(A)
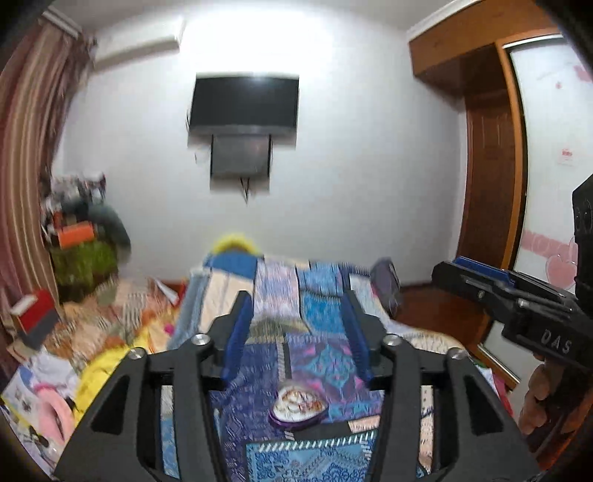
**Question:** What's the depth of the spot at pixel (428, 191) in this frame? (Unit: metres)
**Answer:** The spot at pixel (428, 191) sits about 1.79 metres away.

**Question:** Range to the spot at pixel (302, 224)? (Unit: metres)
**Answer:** Somewhere near 1.66 metres.

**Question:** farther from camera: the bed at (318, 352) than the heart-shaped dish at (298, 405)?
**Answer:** Yes

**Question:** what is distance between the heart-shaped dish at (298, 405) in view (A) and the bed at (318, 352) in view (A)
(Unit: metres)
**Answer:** Approximately 0.16 metres.

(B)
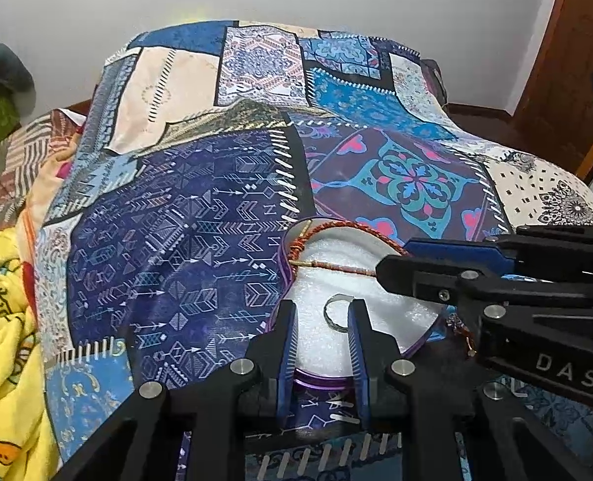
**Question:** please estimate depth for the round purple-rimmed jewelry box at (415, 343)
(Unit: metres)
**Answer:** It's 0.13 metres away.

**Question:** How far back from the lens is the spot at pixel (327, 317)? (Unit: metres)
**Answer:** Estimated at 0.15 metres.

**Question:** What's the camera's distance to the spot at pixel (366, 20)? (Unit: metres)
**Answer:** Depth: 1.16 metres.

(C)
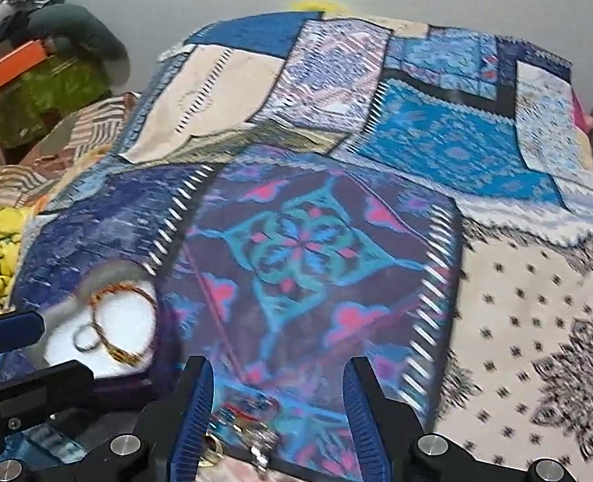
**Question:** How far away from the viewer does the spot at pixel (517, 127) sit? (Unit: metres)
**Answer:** Around 0.54 metres.

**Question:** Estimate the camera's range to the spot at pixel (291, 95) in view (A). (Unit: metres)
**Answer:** Its depth is about 1.34 metres.

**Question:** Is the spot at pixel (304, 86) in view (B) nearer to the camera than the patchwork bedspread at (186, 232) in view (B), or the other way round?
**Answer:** The patchwork bedspread at (186, 232) in view (B), I think.

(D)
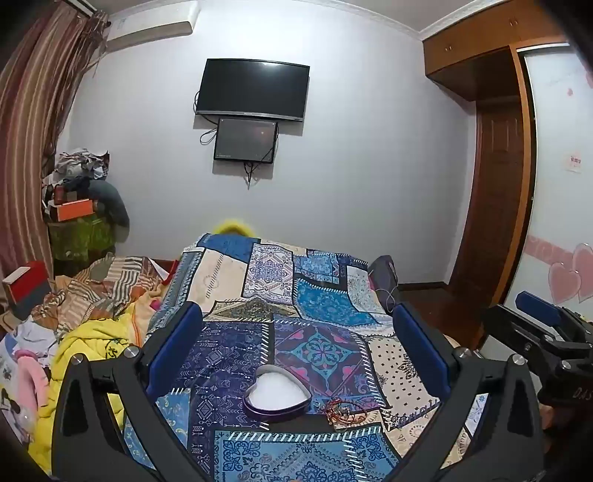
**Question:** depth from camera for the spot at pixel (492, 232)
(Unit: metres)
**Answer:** 1.45 metres from the camera.

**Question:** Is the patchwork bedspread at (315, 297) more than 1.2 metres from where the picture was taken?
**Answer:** No

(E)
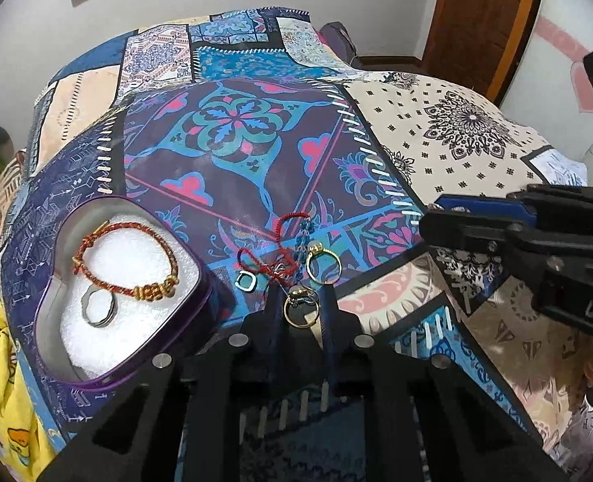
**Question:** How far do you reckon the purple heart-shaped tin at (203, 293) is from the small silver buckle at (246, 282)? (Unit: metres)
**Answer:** Roughly 0.04 metres.

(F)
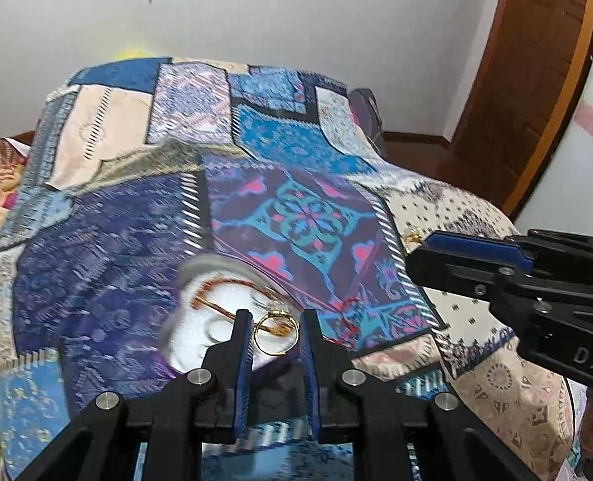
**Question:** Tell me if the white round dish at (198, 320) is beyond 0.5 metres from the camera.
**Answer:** No

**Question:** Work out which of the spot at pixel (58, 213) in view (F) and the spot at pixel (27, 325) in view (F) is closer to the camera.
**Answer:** Should be the spot at pixel (27, 325) in view (F).

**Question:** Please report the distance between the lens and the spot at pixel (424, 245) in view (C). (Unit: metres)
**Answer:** Looks like 0.26 metres.

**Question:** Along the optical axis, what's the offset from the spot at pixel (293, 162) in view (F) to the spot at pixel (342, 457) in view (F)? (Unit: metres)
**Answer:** My estimate is -0.38 metres.

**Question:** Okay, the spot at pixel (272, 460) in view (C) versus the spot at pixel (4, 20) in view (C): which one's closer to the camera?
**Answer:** The nearer one is the spot at pixel (272, 460) in view (C).

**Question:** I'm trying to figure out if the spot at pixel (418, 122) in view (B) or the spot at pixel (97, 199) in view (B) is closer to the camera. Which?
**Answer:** Should be the spot at pixel (97, 199) in view (B).

